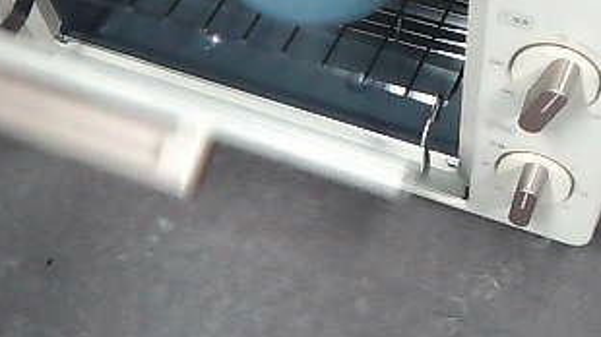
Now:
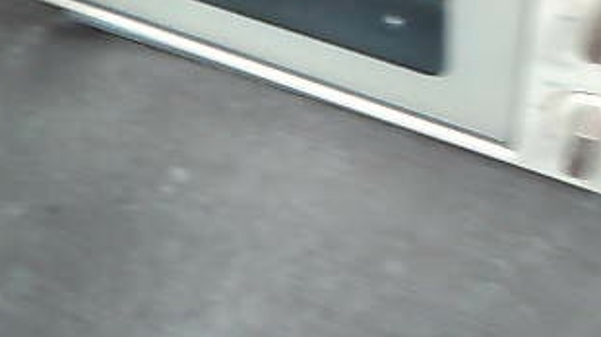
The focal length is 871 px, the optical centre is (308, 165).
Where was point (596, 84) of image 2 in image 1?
[533, 145]
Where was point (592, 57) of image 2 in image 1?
[529, 124]
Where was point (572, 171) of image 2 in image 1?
[515, 219]
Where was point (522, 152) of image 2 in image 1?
[472, 201]
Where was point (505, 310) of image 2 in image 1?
out of view
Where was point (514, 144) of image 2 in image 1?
[465, 194]
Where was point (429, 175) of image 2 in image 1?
[392, 220]
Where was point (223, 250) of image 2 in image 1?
[206, 295]
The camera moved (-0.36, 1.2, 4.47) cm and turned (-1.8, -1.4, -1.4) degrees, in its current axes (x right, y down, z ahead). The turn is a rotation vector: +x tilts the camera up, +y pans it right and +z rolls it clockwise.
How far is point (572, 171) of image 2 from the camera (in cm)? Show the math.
Match in image 1: (515, 219)
Lens distortion: small
With the camera's turn undone = (515, 219) rotated by (1.8, 1.4, 1.4) degrees = (536, 197)
Parallax in x = 536 - 572 = -36 px
Pixels from centre = 536 - 308 = 228 px
Depth = (focal length * move right - pixels from centre * move ahead) / parallax = (871 * (-0.36) - 228 * 4.47) / (-36) = (-313.56 - 1019.16) / (-36) = -1332.72 / (-36) = 37.0 cm
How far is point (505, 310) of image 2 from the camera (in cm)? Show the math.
Match in image 1: out of view, so can't triangulate
Depth ~ 41.1 cm
